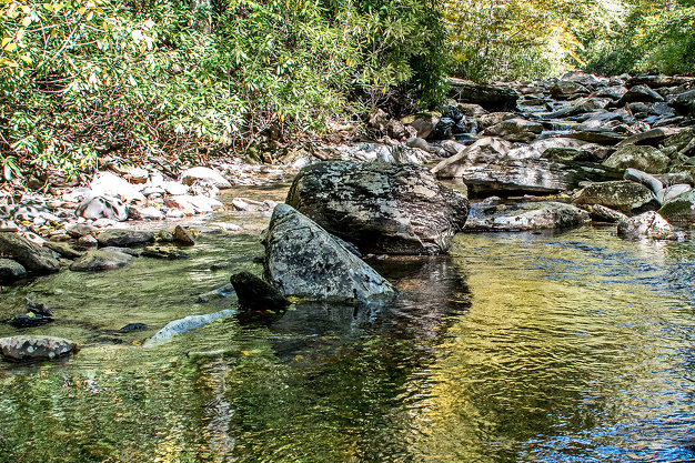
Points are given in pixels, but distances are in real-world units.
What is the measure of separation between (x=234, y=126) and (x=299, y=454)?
10488 millimetres

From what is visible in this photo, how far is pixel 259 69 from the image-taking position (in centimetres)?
1476

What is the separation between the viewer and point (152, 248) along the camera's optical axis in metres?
8.75

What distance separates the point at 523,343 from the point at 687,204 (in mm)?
6254

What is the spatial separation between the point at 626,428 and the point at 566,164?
32.3ft

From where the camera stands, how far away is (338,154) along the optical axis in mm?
16600

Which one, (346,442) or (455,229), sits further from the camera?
(455,229)

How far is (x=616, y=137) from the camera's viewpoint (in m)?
17.4

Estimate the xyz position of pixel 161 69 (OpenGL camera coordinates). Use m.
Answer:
(-2.70, 2.39, -11.75)

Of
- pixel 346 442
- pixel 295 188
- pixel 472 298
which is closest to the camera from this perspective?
pixel 346 442

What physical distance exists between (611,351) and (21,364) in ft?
12.2

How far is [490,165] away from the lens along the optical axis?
12.9 m

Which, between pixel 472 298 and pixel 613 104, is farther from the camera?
pixel 613 104

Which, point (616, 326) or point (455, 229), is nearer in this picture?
point (616, 326)

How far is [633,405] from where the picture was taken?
13.0 feet

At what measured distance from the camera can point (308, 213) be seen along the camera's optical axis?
28.6 ft

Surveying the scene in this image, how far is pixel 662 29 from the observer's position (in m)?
28.0

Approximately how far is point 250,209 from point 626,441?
28.0 feet

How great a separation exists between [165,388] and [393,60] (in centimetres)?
1548

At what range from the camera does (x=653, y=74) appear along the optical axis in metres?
32.5

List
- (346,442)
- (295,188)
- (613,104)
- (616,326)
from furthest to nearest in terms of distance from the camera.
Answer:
(613,104) → (295,188) → (616,326) → (346,442)

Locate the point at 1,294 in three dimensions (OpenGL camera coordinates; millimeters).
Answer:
(-2876, -534, -6822)

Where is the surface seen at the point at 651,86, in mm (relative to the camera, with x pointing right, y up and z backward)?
(11227, 5383, -27533)
